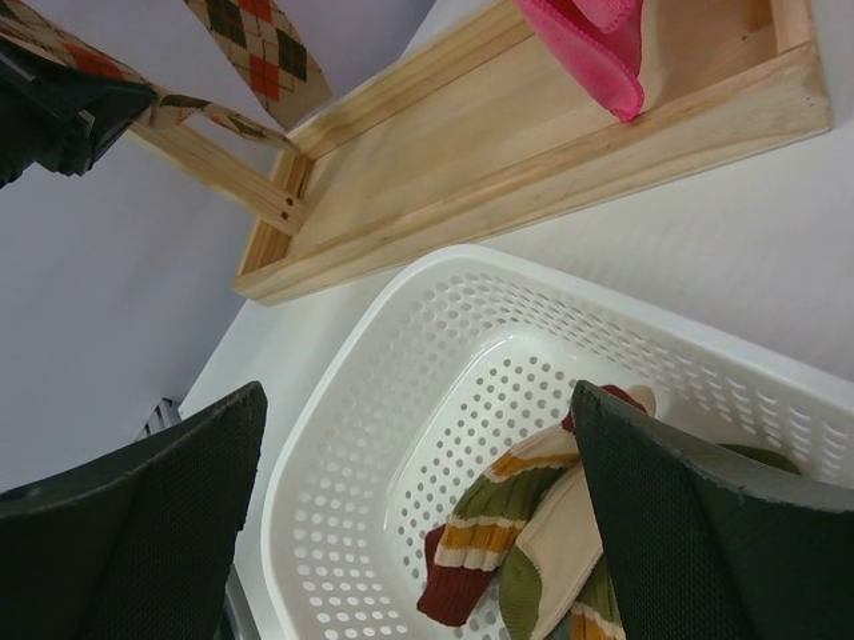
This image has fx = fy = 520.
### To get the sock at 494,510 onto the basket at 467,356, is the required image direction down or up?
up

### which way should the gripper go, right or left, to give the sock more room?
left

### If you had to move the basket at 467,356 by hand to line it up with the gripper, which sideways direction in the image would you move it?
left

